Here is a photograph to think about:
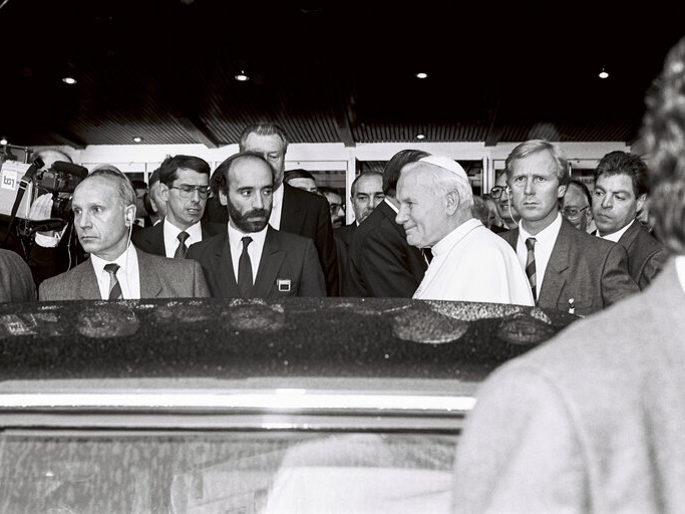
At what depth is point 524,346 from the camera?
1.26 m

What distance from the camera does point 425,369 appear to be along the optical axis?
1158 mm

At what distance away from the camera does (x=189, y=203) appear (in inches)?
172

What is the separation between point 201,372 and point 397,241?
2.65m

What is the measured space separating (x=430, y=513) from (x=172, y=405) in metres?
0.40

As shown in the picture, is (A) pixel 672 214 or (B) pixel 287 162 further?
(B) pixel 287 162

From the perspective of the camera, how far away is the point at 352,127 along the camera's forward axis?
50.9ft

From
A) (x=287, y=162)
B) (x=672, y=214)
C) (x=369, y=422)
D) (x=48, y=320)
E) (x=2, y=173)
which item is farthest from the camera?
(x=287, y=162)

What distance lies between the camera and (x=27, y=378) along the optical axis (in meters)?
1.17

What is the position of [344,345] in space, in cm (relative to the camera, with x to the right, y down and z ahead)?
(0, 13, 124)

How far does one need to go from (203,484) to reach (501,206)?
17.9 ft

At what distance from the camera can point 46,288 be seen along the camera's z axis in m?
3.11

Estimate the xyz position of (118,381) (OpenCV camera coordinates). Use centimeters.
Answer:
(-32, 18, 115)

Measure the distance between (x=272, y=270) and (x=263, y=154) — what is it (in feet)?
3.15

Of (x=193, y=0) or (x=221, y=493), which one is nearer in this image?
(x=221, y=493)

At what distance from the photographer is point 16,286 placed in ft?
10.4

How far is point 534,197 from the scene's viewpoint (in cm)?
350

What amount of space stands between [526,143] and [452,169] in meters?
0.70

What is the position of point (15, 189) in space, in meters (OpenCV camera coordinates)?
(-1.66, -0.34, 4.12)

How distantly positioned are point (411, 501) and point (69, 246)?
11.2 feet

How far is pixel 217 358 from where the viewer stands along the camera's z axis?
1.19 m

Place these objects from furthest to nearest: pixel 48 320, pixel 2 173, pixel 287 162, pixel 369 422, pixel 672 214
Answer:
1. pixel 287 162
2. pixel 2 173
3. pixel 48 320
4. pixel 369 422
5. pixel 672 214
